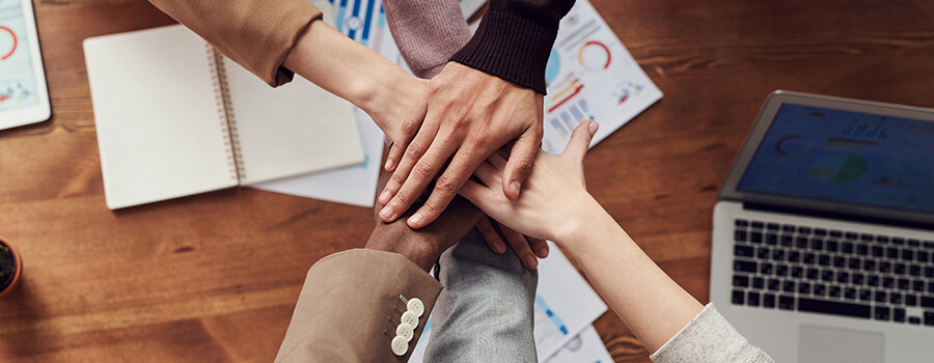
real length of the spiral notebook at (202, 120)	295mm
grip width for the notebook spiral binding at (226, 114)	13mm
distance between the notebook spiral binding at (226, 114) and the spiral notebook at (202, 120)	26mm
